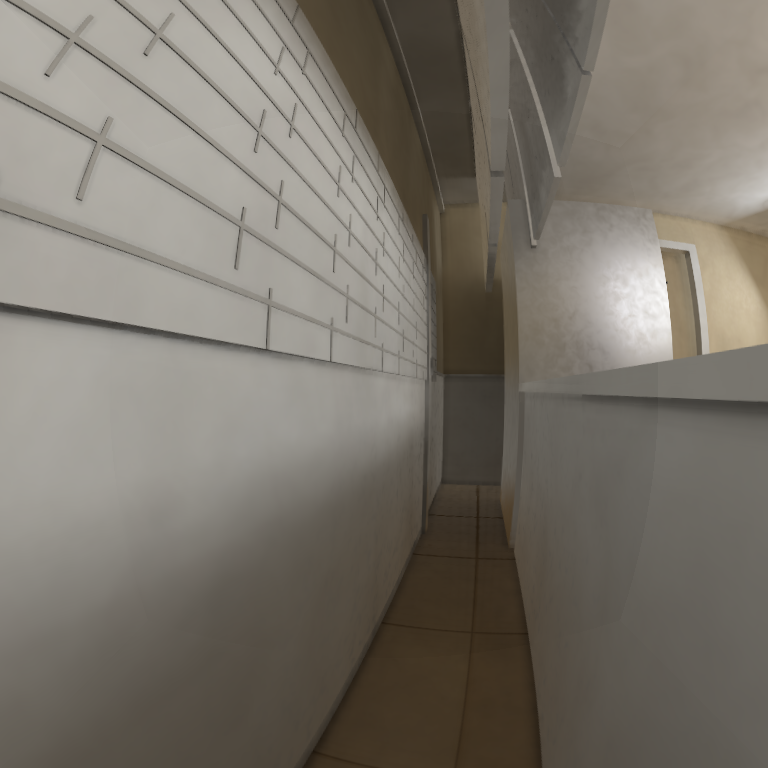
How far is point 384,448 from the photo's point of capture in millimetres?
1114

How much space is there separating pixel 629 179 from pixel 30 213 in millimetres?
3535

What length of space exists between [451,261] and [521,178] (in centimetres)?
143.5

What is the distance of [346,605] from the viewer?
76.1 cm

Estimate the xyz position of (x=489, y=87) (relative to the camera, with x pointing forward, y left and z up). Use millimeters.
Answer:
(630, -266, 748)

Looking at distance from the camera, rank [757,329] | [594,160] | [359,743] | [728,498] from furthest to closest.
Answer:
[757,329] → [594,160] → [359,743] → [728,498]

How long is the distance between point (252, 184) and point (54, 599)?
1.661ft

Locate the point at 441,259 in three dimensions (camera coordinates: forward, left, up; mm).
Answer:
(3123, -542, 1173)

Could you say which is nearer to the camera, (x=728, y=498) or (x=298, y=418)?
(x=728, y=498)

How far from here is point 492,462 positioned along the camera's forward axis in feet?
9.759

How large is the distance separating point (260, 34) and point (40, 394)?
0.577 meters

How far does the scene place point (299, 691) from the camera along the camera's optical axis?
490 millimetres

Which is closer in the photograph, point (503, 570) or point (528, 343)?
point (503, 570)

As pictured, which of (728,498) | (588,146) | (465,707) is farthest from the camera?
(588,146)

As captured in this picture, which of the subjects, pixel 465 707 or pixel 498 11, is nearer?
pixel 498 11

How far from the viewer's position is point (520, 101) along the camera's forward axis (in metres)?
1.259

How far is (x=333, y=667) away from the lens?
0.655 metres

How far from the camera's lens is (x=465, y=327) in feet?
10.050

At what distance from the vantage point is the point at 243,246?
392 millimetres

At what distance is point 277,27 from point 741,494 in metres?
0.880

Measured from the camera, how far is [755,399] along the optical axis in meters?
0.149

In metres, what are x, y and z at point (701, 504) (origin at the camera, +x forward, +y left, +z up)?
(0.234, -0.321, -0.122)

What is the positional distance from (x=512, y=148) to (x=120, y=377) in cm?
242.2
